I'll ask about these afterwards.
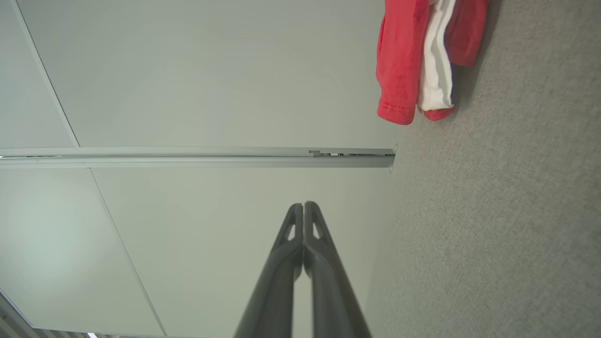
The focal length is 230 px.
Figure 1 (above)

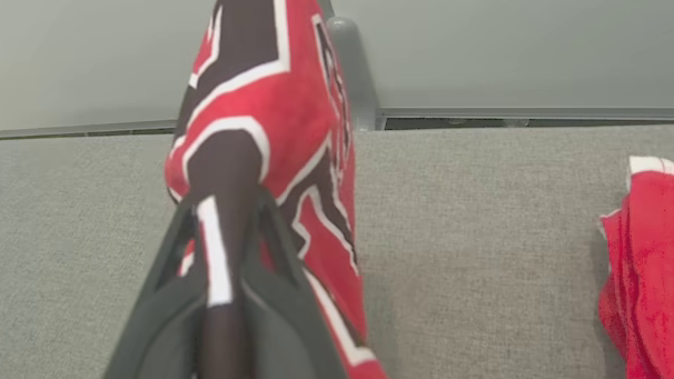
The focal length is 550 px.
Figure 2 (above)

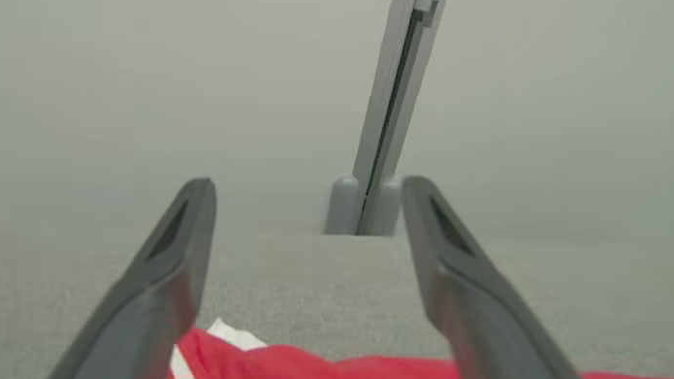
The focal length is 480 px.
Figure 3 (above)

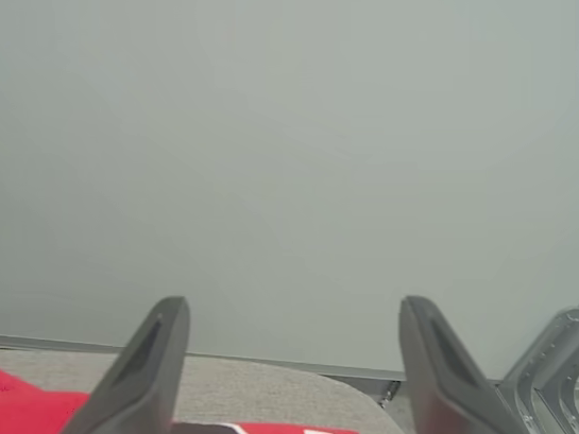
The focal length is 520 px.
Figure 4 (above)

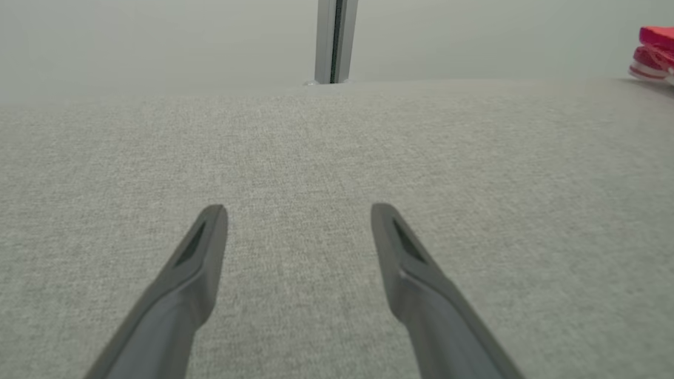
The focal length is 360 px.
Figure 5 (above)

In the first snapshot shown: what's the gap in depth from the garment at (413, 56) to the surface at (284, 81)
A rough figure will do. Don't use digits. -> seventeen inches
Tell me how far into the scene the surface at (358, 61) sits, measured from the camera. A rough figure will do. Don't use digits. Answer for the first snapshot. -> twenty-four inches
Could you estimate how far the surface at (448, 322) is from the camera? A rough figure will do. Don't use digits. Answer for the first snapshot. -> eight inches
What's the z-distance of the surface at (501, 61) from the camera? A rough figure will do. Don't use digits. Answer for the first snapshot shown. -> six inches
